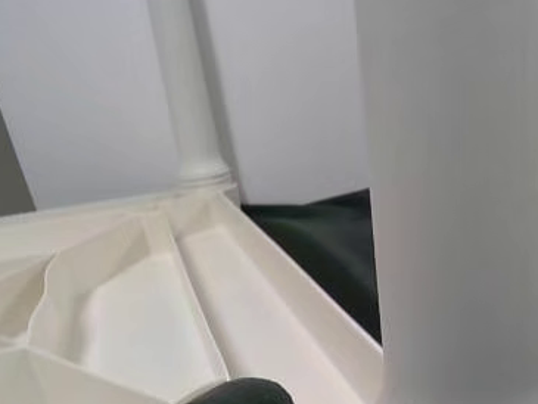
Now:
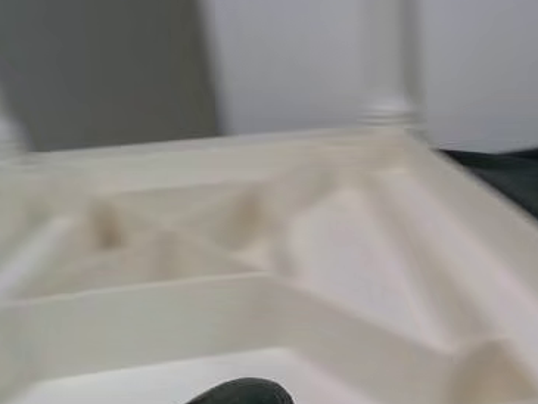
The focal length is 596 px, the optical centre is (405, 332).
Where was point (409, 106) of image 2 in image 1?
[218, 168]
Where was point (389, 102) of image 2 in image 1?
[199, 165]
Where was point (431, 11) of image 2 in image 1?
[228, 79]
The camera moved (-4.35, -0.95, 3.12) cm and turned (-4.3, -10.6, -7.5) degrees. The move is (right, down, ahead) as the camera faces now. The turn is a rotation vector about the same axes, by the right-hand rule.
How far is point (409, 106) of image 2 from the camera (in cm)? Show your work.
Match in image 1: (218, 168)
Lens distortion: small
Without the rotation = (218, 168) rotated by (4.3, 10.6, 7.5) degrees = (356, 110)
Parallax in x = 356 - 409 = -53 px
Pixels from centre = 356 - 405 = -49 px
Depth = (focal length * move right - pixels from centre * move ahead) / parallax = (596 * (-4.35) - (-49) * 3.12) / (-53) = (-2592.6 - (-152.88)) / (-53) = -2439.72 / (-53) = 46.0 cm
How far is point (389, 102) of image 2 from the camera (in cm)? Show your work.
Match in image 1: (199, 165)
Lens distortion: small
Without the rotation = (199, 165) rotated by (4.3, 10.6, 7.5) degrees = (338, 106)
Parallax in x = 338 - 389 = -51 px
Pixels from centre = 338 - 405 = -67 px
Depth = (focal length * move right - pixels from centre * move ahead) / parallax = (596 * (-4.35) - (-67) * 3.12) / (-51) = (-2592.6 - (-209.04)) / (-51) = -2383.56 / (-51) = 46.7 cm
